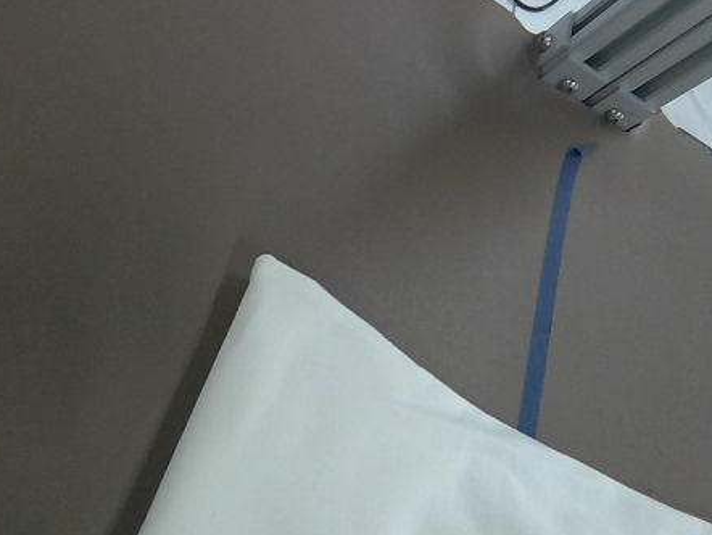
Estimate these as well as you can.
the surface at (113, 150) z-depth	10.9 inches.
the surface at (300, 89) z-depth	12.8 inches.
the surface at (558, 337) z-depth	13.8 inches.
the surface at (45, 45) z-depth	10.9 inches.
